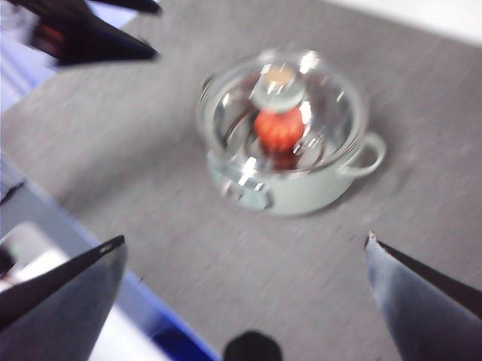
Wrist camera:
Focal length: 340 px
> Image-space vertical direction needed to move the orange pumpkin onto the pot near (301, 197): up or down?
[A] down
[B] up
A
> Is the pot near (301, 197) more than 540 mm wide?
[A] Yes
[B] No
B
